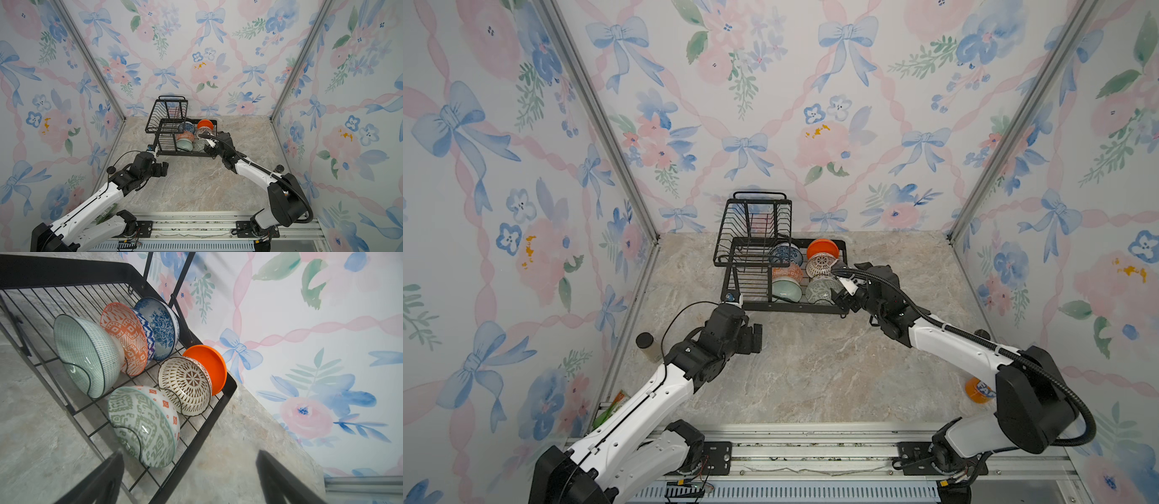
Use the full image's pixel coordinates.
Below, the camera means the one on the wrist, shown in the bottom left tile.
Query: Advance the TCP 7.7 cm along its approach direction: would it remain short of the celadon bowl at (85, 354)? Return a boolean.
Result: true
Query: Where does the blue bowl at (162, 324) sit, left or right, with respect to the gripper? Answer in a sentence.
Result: In this image, the blue bowl at (162, 324) sits on the gripper's left.
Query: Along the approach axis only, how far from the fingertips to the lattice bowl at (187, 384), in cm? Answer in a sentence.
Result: Measured along the approach axis, the fingertips are short of the lattice bowl at (187, 384) by 21.1 cm.
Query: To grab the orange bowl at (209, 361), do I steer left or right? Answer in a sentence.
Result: Relative to my fingers, the orange bowl at (209, 361) is on my right.
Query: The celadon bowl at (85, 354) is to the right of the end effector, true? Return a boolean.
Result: false
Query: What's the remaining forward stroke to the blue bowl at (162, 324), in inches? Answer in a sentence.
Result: Looking down the gripper's axis, the fingertips are behind the blue bowl at (162, 324) by 11.4 in.
